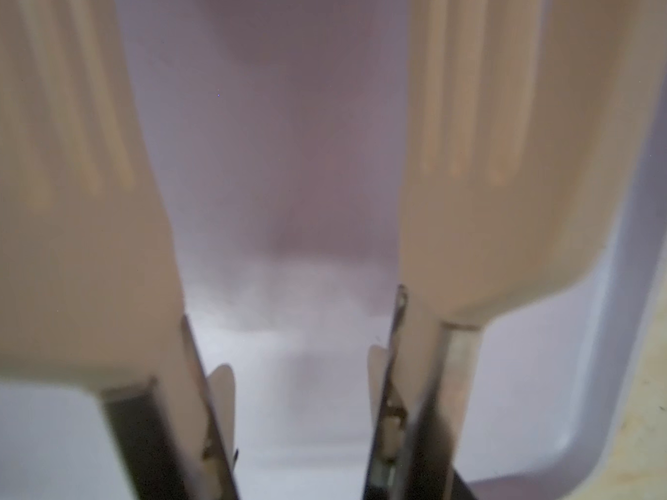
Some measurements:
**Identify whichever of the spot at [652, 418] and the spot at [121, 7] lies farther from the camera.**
the spot at [652, 418]

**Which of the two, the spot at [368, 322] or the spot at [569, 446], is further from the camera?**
the spot at [569, 446]

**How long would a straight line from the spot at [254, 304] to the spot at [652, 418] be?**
18.9cm

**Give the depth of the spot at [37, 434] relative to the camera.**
11.9cm

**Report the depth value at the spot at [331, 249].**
10.3cm

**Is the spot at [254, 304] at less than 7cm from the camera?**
no

